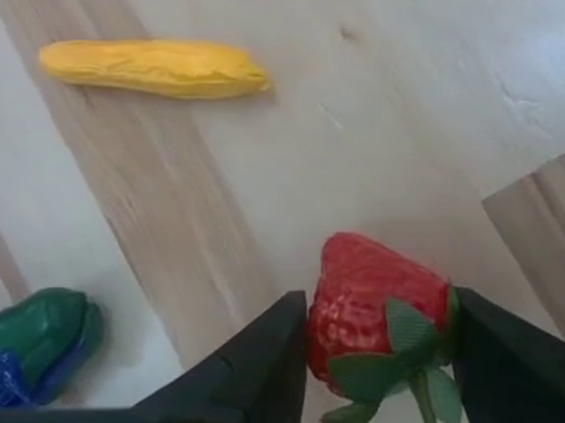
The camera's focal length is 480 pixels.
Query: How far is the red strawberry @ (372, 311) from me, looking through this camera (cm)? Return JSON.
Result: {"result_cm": 8.9}
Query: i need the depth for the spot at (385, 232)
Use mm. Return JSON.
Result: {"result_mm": 113}
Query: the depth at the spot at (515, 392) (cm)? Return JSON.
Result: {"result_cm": 6.9}
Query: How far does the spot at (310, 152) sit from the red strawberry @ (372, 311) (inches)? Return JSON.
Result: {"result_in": 1.8}
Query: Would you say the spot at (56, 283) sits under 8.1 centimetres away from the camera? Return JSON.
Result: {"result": false}
